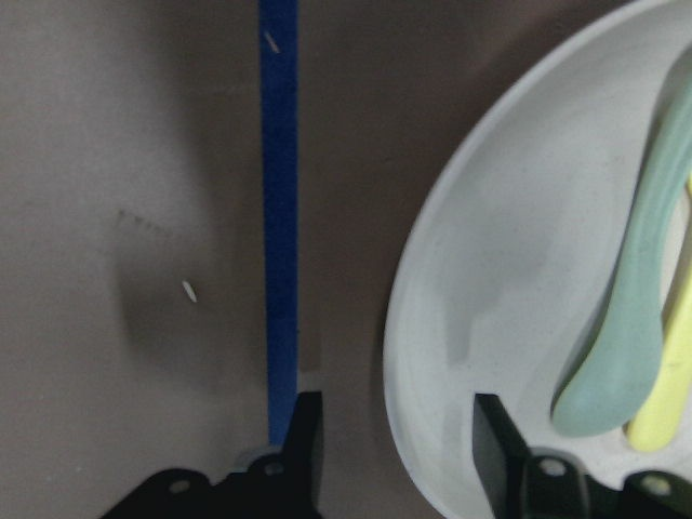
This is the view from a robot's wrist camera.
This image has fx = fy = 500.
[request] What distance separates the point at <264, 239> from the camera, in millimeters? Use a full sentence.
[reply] The distance between the lens and the point at <264, 239> is 149 mm.
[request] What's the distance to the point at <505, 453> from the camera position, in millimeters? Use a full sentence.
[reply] In camera coordinates, the point at <505, 453> has a depth of 122 mm.
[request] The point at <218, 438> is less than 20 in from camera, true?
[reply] Yes.
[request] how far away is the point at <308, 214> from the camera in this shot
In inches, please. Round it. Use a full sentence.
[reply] Seen from the camera, the point at <308, 214> lies at a depth of 6 in.
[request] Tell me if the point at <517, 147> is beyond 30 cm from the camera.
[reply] No.
